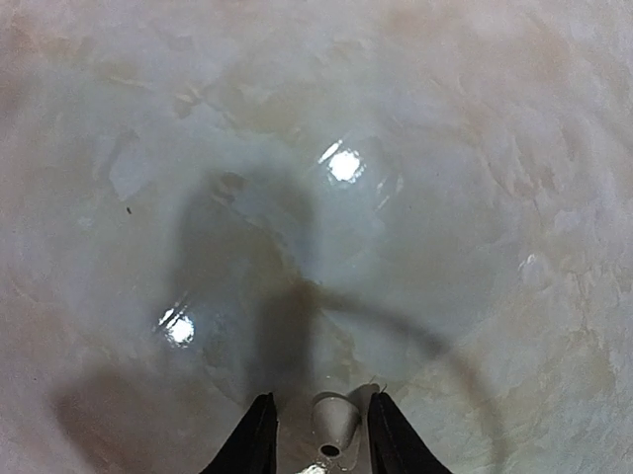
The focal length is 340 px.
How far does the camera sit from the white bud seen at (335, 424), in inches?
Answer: Roughly 3 inches.
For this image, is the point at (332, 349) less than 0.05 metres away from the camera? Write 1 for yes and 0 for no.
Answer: 0
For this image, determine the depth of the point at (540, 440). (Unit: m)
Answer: Depth: 0.10 metres.
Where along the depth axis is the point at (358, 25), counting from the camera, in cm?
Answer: It's 9 centimetres away.
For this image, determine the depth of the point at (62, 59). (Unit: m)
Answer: I'd say 0.08 metres.
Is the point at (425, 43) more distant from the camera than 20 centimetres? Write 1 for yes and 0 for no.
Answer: 0
